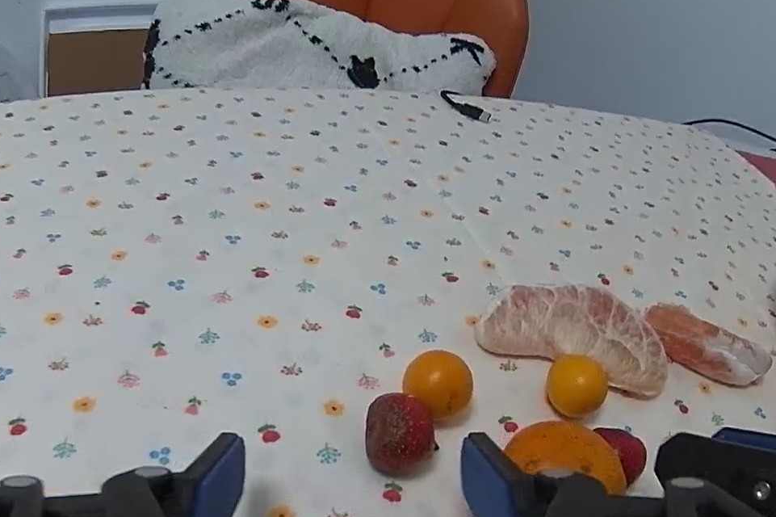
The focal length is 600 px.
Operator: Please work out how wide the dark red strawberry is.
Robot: 22 mm
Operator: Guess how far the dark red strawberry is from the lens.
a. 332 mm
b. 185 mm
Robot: b.
